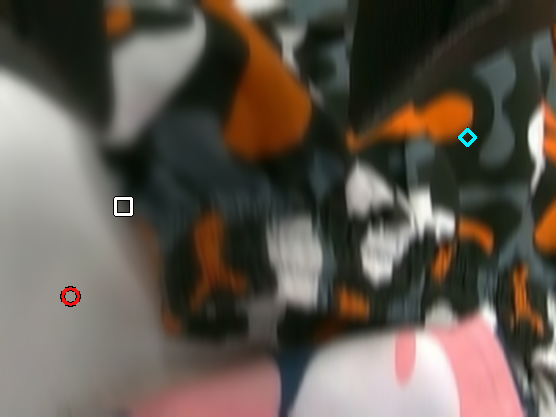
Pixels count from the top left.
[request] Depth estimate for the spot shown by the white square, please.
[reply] 185 mm
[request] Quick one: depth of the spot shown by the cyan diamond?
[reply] 187 mm
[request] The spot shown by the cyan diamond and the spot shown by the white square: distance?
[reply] 107 mm
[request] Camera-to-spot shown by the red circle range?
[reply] 171 mm
